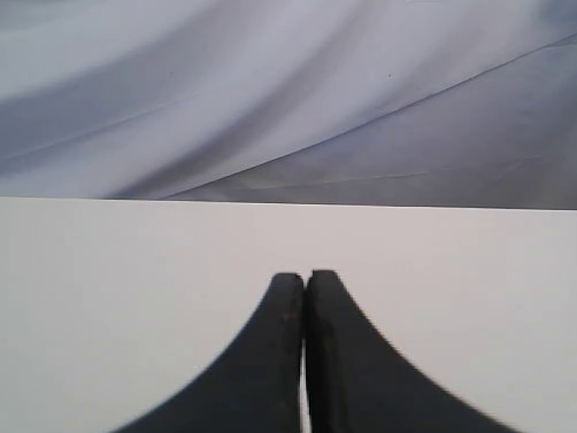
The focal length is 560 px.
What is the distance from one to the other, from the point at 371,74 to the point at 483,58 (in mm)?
202

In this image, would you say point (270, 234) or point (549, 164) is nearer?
point (270, 234)

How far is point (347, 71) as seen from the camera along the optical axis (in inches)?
40.02

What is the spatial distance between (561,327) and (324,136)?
0.69 meters

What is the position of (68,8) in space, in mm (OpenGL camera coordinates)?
(-355, 336, -912)

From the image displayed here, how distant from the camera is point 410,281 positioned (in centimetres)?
50.8

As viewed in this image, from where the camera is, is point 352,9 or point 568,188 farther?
point 568,188

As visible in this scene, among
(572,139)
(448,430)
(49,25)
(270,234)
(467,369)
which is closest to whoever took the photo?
(448,430)

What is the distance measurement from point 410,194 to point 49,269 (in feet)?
2.55

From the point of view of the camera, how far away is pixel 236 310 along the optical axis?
0.47m

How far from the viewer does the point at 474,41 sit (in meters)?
0.99

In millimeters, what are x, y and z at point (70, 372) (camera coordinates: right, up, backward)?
(-153, -109, -412)

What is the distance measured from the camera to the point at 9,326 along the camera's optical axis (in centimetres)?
46.1

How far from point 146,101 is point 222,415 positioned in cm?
100.0

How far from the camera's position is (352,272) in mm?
521

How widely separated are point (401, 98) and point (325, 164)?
0.19 m

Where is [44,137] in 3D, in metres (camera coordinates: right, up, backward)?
(-0.429, 0.140, -1.005)

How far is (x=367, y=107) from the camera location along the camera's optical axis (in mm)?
1053

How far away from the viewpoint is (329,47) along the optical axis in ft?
3.24

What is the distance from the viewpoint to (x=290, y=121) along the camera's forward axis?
3.476ft

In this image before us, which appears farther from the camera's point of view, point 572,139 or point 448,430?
point 572,139

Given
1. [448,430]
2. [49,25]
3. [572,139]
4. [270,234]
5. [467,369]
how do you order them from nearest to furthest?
1. [448,430]
2. [467,369]
3. [270,234]
4. [49,25]
5. [572,139]

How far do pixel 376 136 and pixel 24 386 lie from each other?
81.3 centimetres
